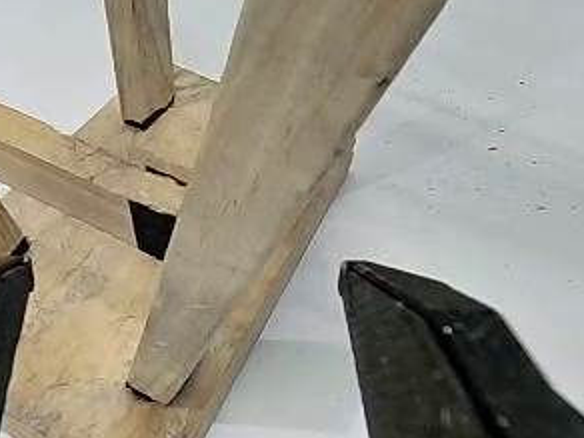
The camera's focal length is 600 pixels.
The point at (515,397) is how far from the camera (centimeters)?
6.4
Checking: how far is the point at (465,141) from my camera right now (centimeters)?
42.6
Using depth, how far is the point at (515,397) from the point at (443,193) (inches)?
13.0
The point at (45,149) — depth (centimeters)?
13.2
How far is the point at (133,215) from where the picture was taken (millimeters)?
132
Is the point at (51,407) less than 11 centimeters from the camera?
nope
